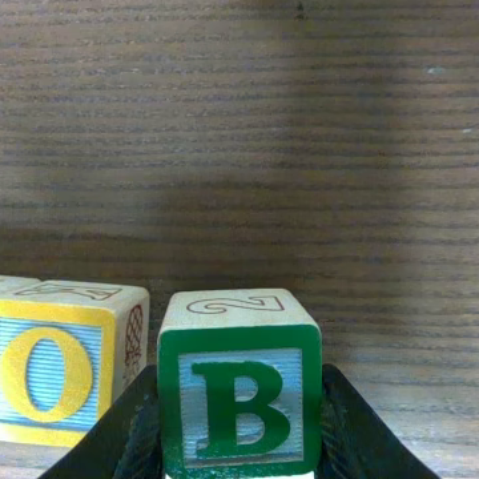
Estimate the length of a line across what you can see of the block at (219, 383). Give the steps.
Actual span ≈ 2.9 cm
Edge pixels: (158, 385), (320, 380)
Apparent span = sqrt((320 - 158)^2 + (385 - 380)^2) = 162 px
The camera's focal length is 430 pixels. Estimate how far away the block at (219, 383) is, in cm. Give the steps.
Distance = focal length * actual span / apparent span = 430 * 2.9 / 162 = 7.7 cm
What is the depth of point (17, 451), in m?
0.119
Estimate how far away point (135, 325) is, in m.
0.100
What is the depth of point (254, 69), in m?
0.113
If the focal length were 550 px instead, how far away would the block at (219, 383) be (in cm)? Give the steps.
Distance = focal length * actual span / apparent span = 550 * 2.9 / 162 = 9.8 cm
